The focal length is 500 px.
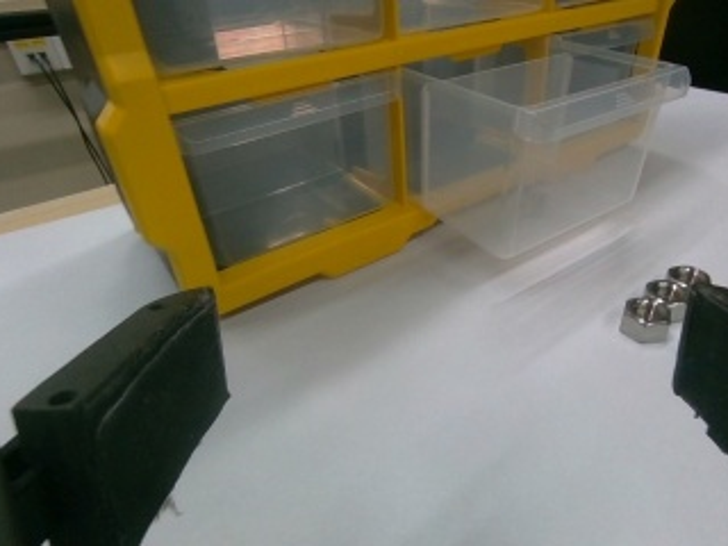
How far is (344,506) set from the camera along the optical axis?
0.585 ft

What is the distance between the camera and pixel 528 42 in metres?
0.30

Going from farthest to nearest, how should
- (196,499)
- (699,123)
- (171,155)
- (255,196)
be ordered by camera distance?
(699,123), (255,196), (171,155), (196,499)

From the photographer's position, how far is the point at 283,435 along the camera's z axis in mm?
206

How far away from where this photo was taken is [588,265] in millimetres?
281

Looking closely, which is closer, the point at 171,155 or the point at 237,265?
the point at 171,155

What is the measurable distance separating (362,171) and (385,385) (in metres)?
0.13

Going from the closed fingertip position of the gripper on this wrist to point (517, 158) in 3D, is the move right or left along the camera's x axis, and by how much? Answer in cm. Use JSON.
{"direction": "right", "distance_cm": 5.0}

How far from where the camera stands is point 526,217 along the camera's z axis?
24.2 centimetres

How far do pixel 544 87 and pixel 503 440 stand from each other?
0.21 meters

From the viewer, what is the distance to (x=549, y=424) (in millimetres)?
197

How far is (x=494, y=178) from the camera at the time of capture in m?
0.23

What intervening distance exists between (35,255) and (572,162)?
0.34 meters

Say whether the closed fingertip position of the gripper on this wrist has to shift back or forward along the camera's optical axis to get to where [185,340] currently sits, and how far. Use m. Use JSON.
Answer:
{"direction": "back", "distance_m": 0.032}

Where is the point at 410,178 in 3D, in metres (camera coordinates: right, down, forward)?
(0.029, -0.057, 0.297)

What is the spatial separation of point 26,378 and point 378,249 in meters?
0.19

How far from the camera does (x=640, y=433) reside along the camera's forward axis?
190mm

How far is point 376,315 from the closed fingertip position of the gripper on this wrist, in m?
0.15

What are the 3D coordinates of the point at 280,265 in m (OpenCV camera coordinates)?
(-0.044, -0.004, 0.267)

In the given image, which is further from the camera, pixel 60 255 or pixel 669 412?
pixel 60 255

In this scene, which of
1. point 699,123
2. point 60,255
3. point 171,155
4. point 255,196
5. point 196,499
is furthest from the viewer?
point 699,123

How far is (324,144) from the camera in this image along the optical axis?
26.6 centimetres

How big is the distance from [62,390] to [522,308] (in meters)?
0.23

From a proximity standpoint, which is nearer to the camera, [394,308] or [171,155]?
[171,155]

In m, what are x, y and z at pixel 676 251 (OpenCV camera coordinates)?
(0.190, -0.013, 0.285)

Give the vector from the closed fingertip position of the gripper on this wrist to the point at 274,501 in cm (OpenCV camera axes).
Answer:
(-5.1, 7.6, 7.0)

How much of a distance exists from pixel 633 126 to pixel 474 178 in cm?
9.4
